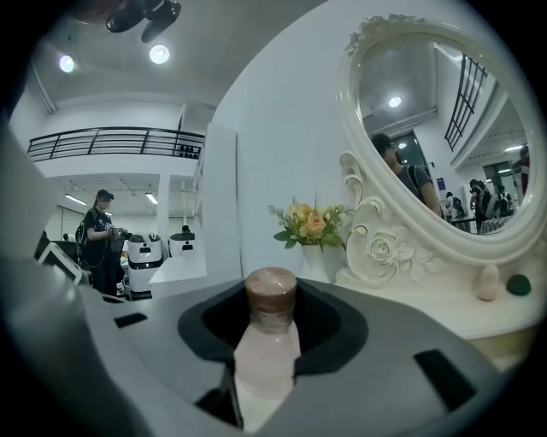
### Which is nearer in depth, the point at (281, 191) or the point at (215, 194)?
point at (281, 191)

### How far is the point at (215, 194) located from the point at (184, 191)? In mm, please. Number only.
3210

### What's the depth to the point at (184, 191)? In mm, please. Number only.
3157

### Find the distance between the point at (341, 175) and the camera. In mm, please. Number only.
324

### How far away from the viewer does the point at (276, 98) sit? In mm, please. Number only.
545

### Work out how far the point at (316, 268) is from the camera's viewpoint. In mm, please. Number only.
309

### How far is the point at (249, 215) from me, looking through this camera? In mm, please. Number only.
758

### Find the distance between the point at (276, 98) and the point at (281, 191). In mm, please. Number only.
531

